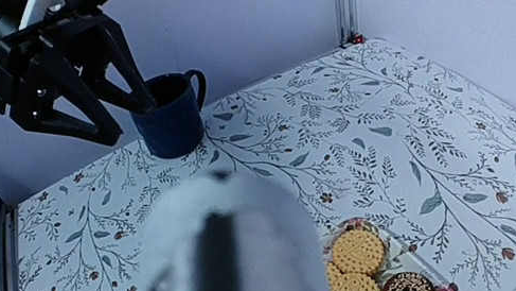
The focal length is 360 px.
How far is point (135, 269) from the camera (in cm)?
36.5
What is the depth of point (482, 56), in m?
0.44
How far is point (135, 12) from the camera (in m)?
0.47
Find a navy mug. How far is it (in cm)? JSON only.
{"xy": [171, 129], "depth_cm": 43.9}
